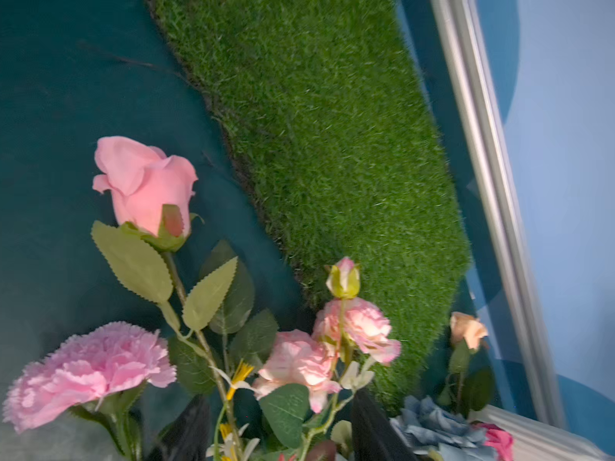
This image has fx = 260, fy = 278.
- Which is further into the scene, pixel (76, 261) or pixel (248, 166)? Answer in JSON.
- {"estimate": "pixel (248, 166)"}
- Am I right that pixel (123, 33) is closer to the camera than pixel (66, 395), or not? Answer in JSON.
- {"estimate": false}
- Is pixel (361, 149) further back in the scene than pixel (242, 285)? Answer in JSON.
- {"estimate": true}
- Given 10 centimetres, is pixel (158, 54) nearer the camera than that? Answer in JSON.
- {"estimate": false}
